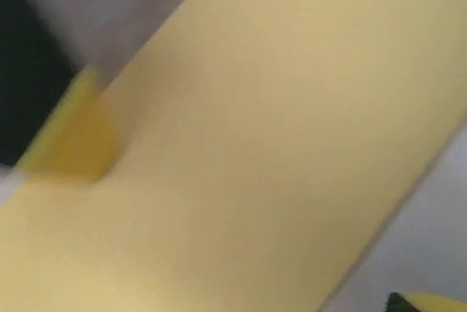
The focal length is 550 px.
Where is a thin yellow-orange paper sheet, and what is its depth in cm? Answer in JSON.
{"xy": [129, 302], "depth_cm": 19.2}
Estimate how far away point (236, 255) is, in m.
0.186
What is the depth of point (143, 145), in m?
0.211
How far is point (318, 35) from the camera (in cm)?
20.4
